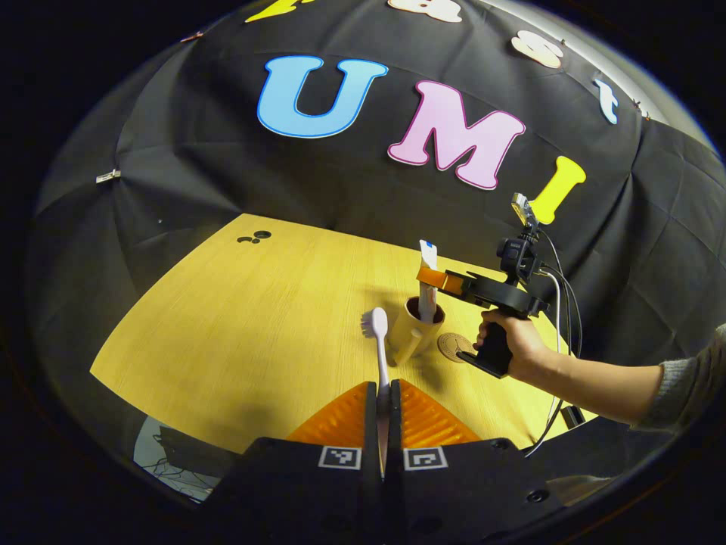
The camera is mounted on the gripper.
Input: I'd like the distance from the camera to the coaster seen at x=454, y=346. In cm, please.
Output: Roughly 46.3 centimeters.
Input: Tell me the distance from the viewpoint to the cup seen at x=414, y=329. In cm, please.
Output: Roughly 35.6 centimeters.
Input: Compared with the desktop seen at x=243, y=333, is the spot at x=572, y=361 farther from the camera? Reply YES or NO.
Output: NO.
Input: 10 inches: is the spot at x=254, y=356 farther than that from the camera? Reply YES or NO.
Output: YES.
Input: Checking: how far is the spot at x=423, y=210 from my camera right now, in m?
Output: Roughly 0.694 meters.
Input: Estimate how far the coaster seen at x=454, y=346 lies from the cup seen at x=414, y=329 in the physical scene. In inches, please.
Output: Roughly 6.8 inches.
